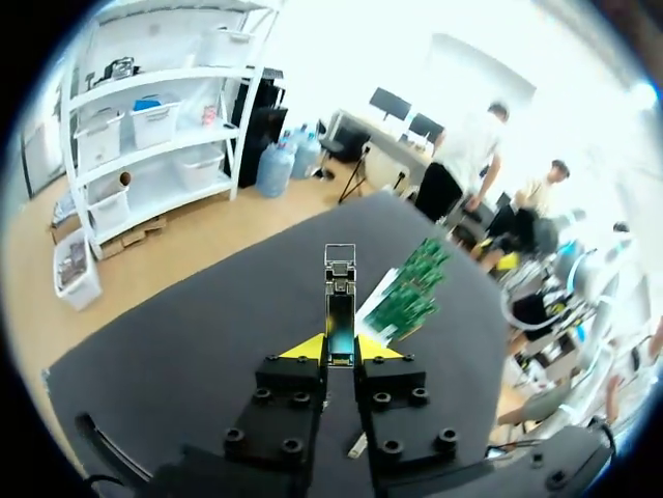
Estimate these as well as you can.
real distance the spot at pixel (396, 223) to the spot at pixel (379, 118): 2658 millimetres
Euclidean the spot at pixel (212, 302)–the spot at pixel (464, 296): 644 millimetres
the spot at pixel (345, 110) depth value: 2322 millimetres
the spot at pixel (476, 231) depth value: 2232 millimetres
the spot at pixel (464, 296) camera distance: 578 millimetres
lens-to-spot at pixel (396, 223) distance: 694 millimetres
